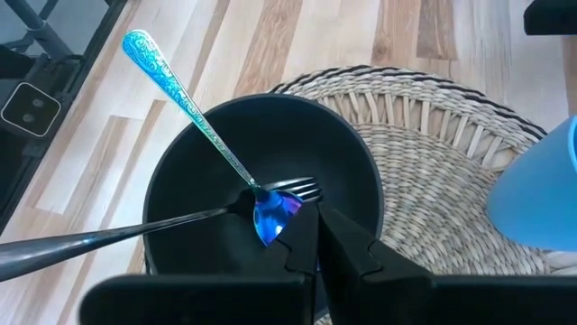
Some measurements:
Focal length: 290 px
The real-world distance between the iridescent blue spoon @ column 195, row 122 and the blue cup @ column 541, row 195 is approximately 21.8 centimeters.
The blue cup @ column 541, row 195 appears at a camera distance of 16.4 centimeters.
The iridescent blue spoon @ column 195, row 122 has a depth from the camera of 20.5 centimeters.
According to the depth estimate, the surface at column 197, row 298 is 3.5 centimeters from the camera.
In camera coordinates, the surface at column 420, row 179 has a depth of 24.8 centimeters.
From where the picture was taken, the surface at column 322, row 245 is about 8.7 centimeters away.
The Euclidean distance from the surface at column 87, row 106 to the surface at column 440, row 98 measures 37.6 centimeters.
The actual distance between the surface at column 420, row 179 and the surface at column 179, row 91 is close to 20.4 centimeters.
